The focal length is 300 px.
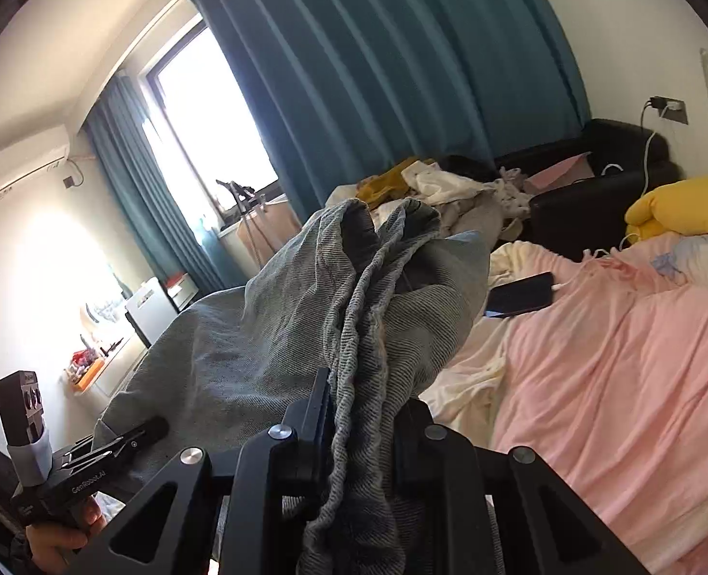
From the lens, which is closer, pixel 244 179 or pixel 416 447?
pixel 416 447

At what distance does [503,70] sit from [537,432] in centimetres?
149.9

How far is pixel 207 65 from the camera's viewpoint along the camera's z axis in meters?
1.32

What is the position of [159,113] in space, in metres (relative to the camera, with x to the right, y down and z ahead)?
(-1.354, -1.232, 1.473)

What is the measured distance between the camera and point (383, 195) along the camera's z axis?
3.609 ft

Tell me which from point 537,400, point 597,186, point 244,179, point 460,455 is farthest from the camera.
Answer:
point 244,179

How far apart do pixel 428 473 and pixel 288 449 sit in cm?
3.7

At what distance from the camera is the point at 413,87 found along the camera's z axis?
115.4 centimetres

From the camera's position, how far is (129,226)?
70.58 inches

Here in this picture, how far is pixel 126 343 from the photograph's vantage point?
130.1 cm

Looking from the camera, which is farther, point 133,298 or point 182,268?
point 182,268

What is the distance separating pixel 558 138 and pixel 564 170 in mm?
318

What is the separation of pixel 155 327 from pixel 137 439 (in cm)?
149.8

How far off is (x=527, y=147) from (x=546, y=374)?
4.421 ft

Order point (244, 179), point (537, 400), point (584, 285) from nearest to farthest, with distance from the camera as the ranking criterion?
point (537, 400) → point (584, 285) → point (244, 179)

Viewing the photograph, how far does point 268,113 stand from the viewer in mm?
1314

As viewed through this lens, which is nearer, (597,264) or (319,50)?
(597,264)

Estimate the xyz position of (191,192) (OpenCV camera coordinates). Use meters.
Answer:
(-1.095, -0.653, 1.718)

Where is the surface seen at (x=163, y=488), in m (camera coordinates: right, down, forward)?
(-0.047, 0.049, 0.049)

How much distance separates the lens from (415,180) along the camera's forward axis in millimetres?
1102

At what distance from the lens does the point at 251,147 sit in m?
1.61

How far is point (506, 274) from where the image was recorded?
0.56 m

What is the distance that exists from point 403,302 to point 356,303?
0.02m
